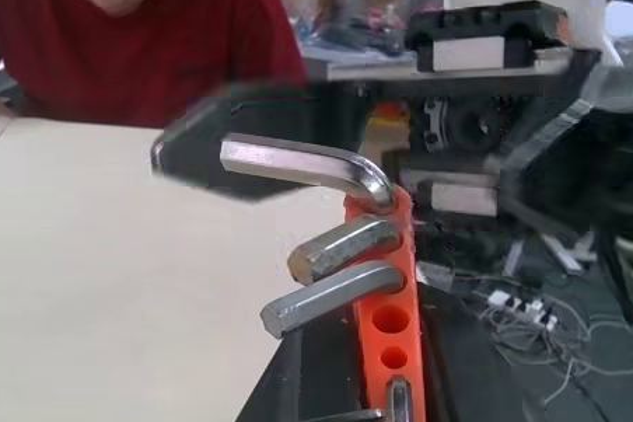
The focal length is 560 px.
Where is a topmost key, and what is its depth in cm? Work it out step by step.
Pixel: (300, 164)
Endpoints: (221, 143), (396, 189)
Size in the image = √((396 − 221)² + (189 − 143)²) = 181 px
True size ≈ 2.8 cm
Depth = focal length × true size / size in the image = 560 × 2.8 / 181 = 8.7 cm
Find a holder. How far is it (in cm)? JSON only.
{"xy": [387, 337], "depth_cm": 7.0}
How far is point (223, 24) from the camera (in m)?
0.801
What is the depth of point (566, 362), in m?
1.425
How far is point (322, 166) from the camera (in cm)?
8.5
